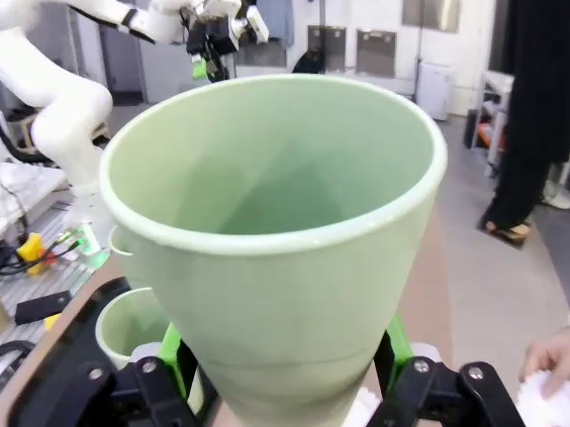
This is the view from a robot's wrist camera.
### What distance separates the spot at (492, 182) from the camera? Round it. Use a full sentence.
The range from the camera to the spot at (492, 182) is 256 cm.

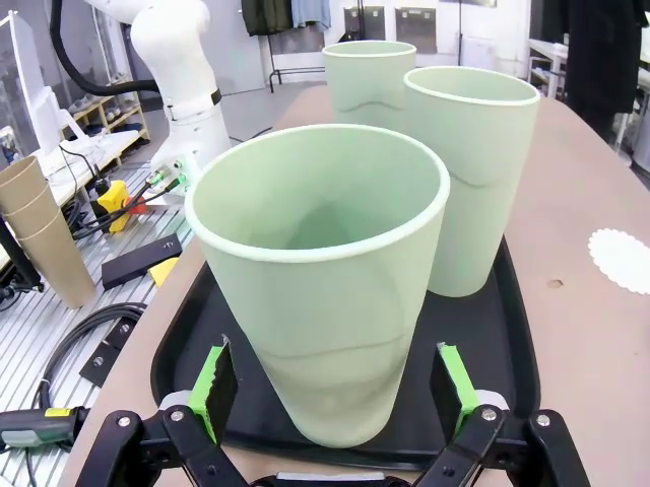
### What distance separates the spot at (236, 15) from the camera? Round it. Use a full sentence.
The range from the camera to the spot at (236, 15) is 326 cm.

